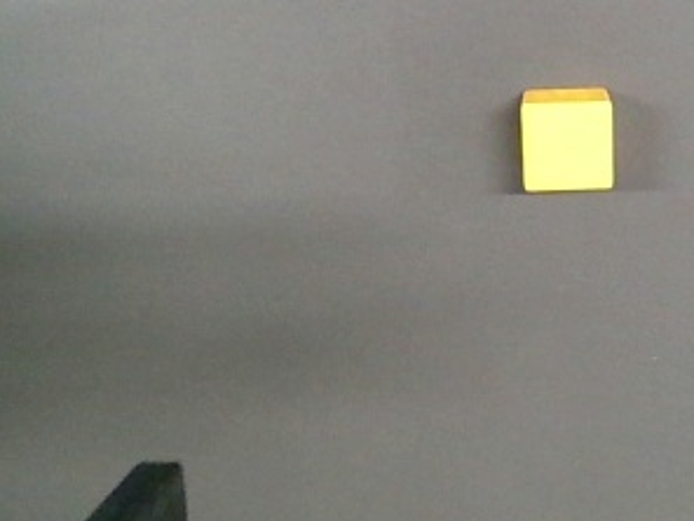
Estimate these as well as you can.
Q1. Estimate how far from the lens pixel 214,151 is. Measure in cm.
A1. 58.5 cm.

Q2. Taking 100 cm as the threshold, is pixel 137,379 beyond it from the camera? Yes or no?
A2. No.

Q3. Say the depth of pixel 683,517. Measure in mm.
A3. 599 mm.

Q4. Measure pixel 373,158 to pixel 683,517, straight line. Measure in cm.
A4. 31.7 cm.

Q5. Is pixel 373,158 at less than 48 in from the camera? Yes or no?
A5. Yes.

